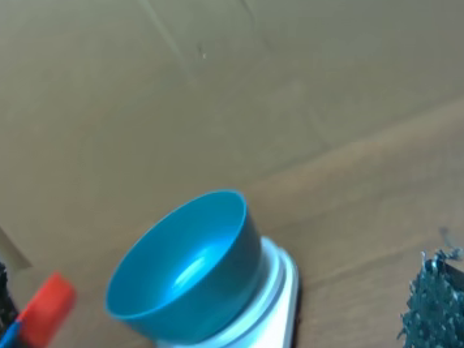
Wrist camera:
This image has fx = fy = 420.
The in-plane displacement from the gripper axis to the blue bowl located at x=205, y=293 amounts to 0.006 m to the left and 0.197 m down.
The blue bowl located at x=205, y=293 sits 0.270 m from the gripper's fingertips.
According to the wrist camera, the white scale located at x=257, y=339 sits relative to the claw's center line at 0.247 m down.
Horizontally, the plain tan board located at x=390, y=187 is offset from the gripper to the right.
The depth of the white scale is 0.361 m.
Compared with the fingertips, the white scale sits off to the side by 0.038 m to the right.
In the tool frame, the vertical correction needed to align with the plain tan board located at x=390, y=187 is 0.191 m down.
